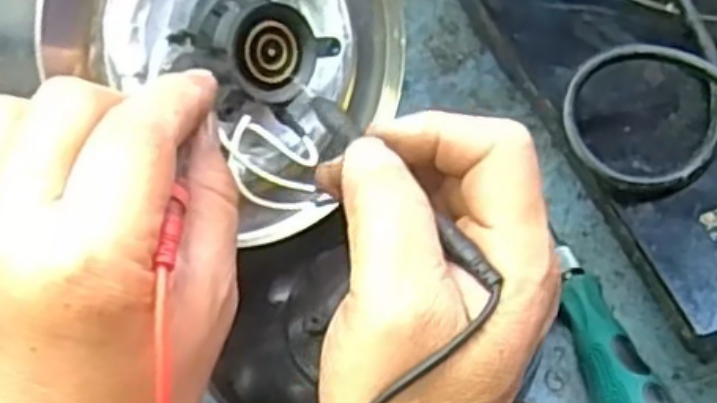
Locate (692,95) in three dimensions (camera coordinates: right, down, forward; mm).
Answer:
(151, -48, 392)

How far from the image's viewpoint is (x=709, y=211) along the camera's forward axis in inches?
14.04

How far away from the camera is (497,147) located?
0.933 feet

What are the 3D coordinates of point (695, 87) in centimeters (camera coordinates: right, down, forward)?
(15.3, -5.2, 39.4)

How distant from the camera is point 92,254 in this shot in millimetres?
253

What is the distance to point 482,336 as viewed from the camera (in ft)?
0.877

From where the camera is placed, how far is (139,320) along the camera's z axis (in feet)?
0.860

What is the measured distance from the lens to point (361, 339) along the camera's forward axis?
10.61 inches

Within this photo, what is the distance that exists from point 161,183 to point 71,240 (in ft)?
0.098

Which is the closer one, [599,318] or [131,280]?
[131,280]

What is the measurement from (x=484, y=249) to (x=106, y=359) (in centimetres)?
11.6

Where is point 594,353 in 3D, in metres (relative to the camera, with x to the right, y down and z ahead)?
(0.100, 0.064, 0.366)

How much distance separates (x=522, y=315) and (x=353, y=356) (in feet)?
0.175

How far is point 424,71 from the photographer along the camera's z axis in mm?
510

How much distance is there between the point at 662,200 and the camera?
14.28 inches

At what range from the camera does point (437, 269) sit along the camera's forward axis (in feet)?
0.891

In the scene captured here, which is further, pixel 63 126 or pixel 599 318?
pixel 599 318

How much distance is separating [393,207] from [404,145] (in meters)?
0.029

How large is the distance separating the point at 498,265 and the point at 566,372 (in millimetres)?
132

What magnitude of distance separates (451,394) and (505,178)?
0.070m
